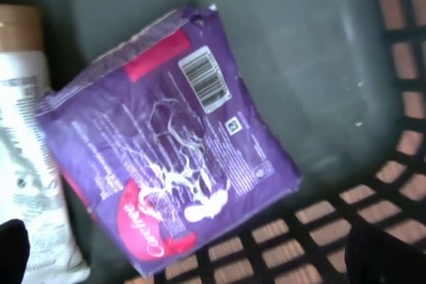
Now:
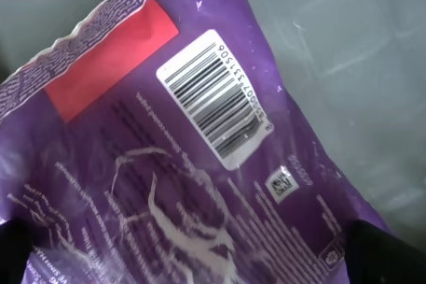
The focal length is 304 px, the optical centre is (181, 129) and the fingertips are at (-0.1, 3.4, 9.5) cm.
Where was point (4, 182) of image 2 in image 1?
[93, 112]
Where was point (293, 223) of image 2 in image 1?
[238, 148]
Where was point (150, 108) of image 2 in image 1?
[173, 79]
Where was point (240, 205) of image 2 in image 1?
[210, 131]
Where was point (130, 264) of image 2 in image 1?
[160, 156]
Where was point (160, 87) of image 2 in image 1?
[179, 70]
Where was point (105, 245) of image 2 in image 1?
[147, 147]
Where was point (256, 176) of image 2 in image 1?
[220, 118]
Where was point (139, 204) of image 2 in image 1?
[163, 126]
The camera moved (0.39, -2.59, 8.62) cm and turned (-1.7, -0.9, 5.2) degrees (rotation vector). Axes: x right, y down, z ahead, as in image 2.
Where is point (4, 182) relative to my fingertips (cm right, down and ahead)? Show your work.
Match in image 1: (93, 112)
Lens distortion: small
Without the rotation = (93, 112) rotated by (1.7, 0.9, -5.2) degrees = (96, 111)
Parallax in x = 96 - 4 = 92 px
Pixels from centre = 96 - 181 = -85 px
Depth = (focal length * move right - pixels from centre * move ahead) / parallax = (304 * 0.39 - (-85) * 8.62) / 92 = (118.56 - (-732.7)) / 92 = 851.26 / 92 = 9.3 cm
Right of the camera = (x - centre x) * depth / focal length = (4 - 181) * 9.3 / 304 = -5.4 cm
Down from the camera = (y - centre y) * depth / focal length = (182 - 129) * 9.3 / 304 = 1.6 cm
From the fingertips = (right, down, depth) - fingertips = (-5.4, 1.6, 9.3) - (-0.1, 3.4, 9.5) = (-5.3, -1.8, -0.2) cm
Is that point where the fingertips would close? no
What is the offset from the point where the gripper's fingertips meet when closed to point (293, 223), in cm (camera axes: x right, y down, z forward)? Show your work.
Match in image 1: (238, 148)
Lens distortion: small
Without the rotation = (238, 148) rotated by (1.7, 0.9, -5.2) degrees = (244, 134)
Parallax in y = 134 - 223 = -89 px
Pixels from centre = 134 - 129 = 5 px
Depth = (focal length * move down - pixels from centre * move ahead) / parallax = (304 * (-2.59) - 5 * 8.62) / (-89) = (-787.36 - 43.1) / (-89) = -830.46 / (-89) = 9.3 cm
Right of the camera = (x - centre x) * depth / focal length = (293 - 181) * 9.3 / 304 = 3.4 cm
Down from the camera = (y - centre y) * depth / focal length = (223 - 129) * 9.3 / 304 = 2.9 cm
From the fingertips = (right, down, depth) - fingertips = (3.4, 2.9, 9.3) - (-0.1, 3.4, 9.5) = (3.5, -0.5, -0.2) cm
Is that point where the fingertips would close? maybe
